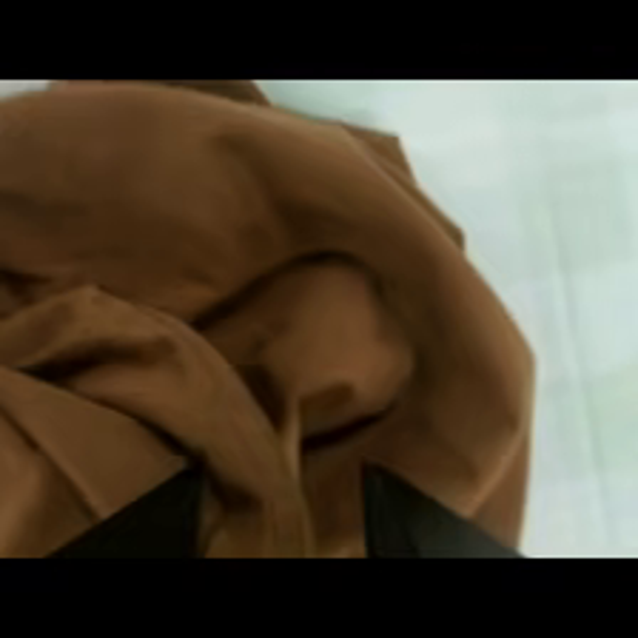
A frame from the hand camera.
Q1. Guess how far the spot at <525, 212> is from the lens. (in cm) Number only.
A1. 26.3

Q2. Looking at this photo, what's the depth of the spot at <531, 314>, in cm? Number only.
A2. 26.8

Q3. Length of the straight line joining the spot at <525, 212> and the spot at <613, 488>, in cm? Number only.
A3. 12.2

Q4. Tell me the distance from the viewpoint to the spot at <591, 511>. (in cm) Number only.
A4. 27.6

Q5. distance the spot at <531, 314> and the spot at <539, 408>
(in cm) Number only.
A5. 4.0

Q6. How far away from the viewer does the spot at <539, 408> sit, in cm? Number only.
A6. 27.2

